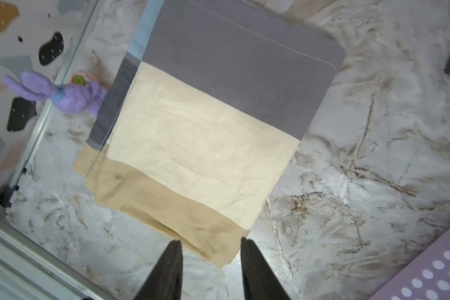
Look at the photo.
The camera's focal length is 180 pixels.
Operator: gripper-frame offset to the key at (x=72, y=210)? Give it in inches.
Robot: Not in this picture
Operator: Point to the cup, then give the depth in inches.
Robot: Not found
